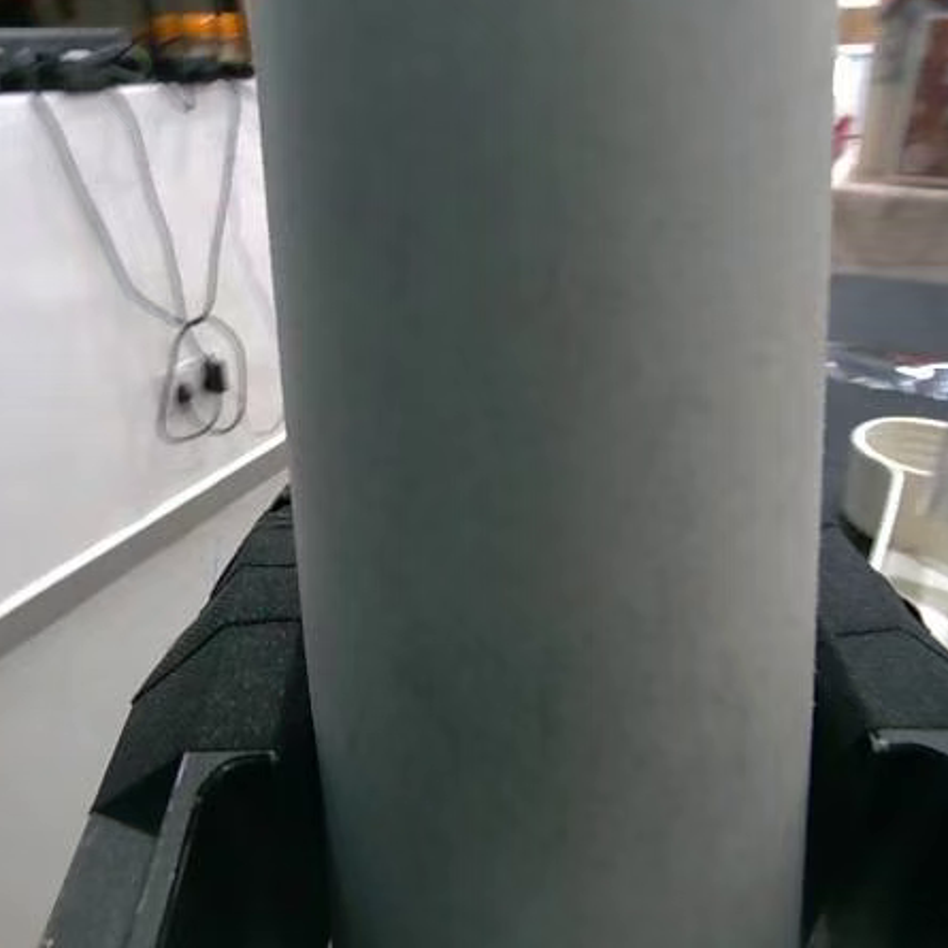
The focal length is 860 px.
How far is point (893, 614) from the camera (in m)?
0.070
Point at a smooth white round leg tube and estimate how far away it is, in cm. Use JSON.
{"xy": [550, 139], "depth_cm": 5.2}
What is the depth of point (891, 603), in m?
0.071
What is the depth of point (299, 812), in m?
0.063
